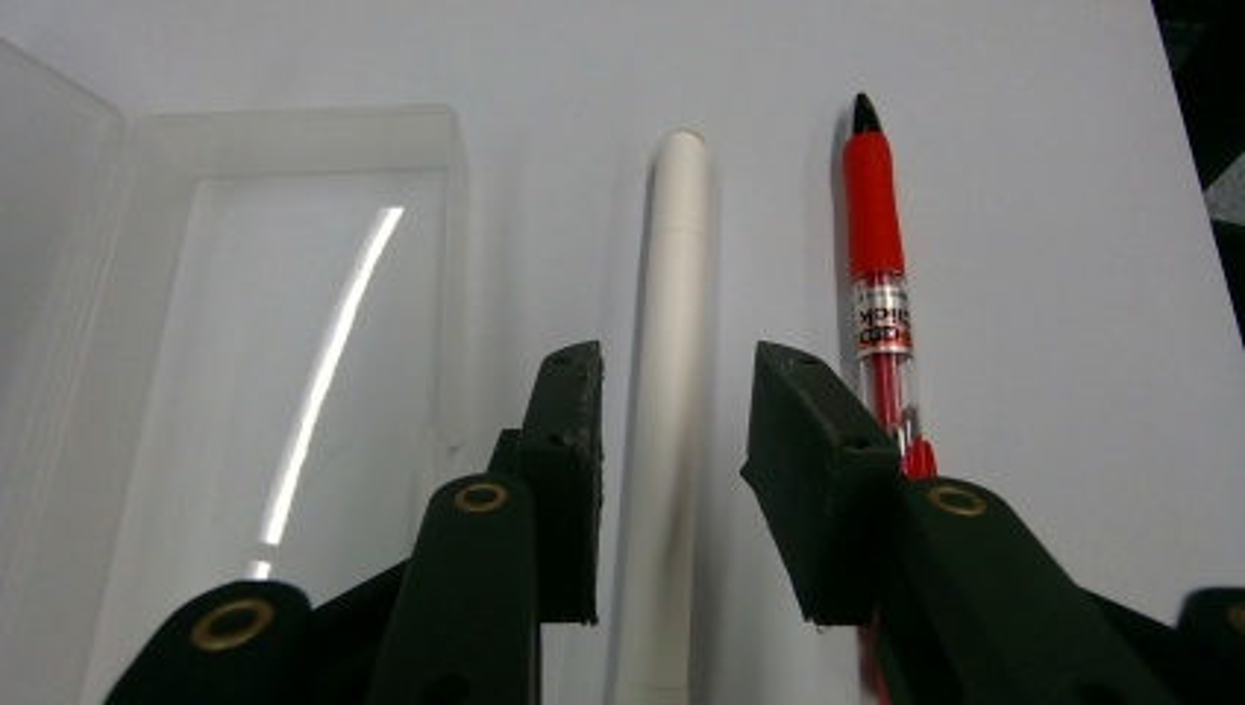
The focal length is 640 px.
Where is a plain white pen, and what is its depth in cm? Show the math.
Position in the image: (659, 521)
Opposite edges: (635, 416), (700, 419)
Apparent span = sqrt((700 - 635)^2 + (419 - 416)^2) = 65 px
True span: about 1.3 cm
Depth = focal length * true span / apparent span = 640 * 1.3 / 65 = 12.8 cm
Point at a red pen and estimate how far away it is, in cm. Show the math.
Position in the image: (876, 245)
Opposite edges: (853, 292), (905, 284)
Apparent span = sqrt((905 - 853)^2 + (292 - 284)^2) = 53 px
True span: about 1.1 cm
Depth = focal length * true span / apparent span = 640 * 1.1 / 53 = 13.3 cm
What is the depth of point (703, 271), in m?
0.146
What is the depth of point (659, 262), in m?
0.144
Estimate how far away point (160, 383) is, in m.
0.139
